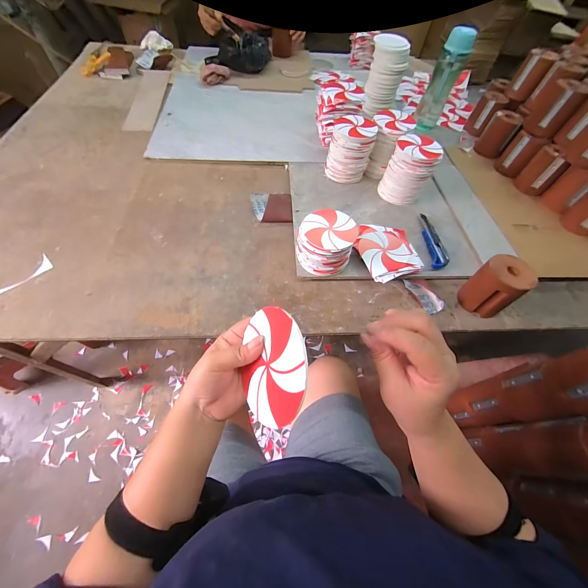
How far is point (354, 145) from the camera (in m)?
0.614
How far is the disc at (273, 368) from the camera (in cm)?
22.7
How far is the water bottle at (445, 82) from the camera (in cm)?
76.6
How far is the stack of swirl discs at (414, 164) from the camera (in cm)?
63.1
